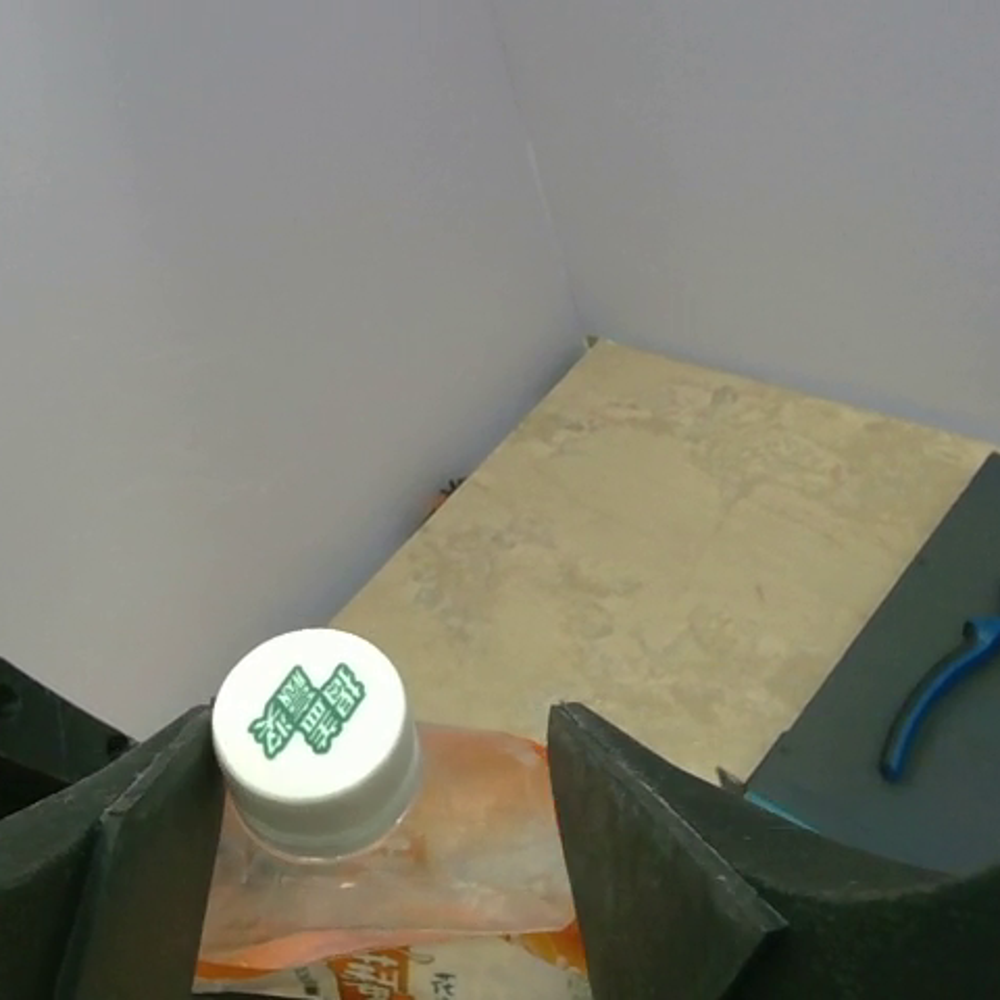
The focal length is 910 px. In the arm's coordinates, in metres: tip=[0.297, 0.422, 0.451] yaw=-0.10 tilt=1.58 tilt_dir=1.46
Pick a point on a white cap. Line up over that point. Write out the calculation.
White cap: at (315, 730)
Going straight down, the gripper lands at: (387, 732)
Gap right in the picture ≈ -0.003 m
Gap up in the picture ≈ -0.011 m
Picture right, in the arm's axes = (cos(yaw), sin(yaw)) = (cos(-0.10), sin(-0.10)) = (0.995, -0.100)
Picture up, in the arm's axes = (-sin(yaw), cos(yaw)) = (0.100, 0.995)
Move = gap right × picture right + gap up × picture up = -0.003 × (0.995, -0.100) + (-0.011) × (0.100, 0.995) = (-0.004, -0.011) m
Target = tip + move = (0.297, 0.422) + (-0.004, -0.011) = (0.293, 0.411) m
Distance to move = √((-0.004)² + (-0.011)²) = 0.012 m
Lined up before moving (within 0.02 m)? 0.012 < 0.02, so yes
